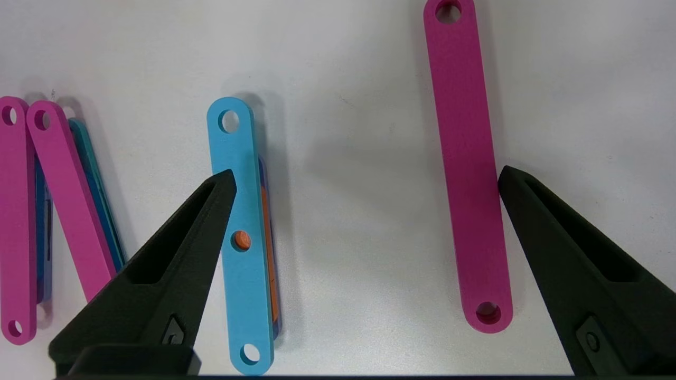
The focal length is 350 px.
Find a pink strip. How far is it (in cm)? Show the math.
Pixel: (468, 174)
Edges: (444, 169), (494, 162)
Apparent size = √((494 − 444)² + (169 − 162)²) = 50 px
True size ≈ 1.8 cm
Distance = focal length × true size / apparent size = 350 × 1.8 / 50 = 12.6 cm
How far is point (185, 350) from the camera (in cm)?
6.3
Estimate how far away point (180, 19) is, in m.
0.153
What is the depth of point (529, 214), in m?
0.103
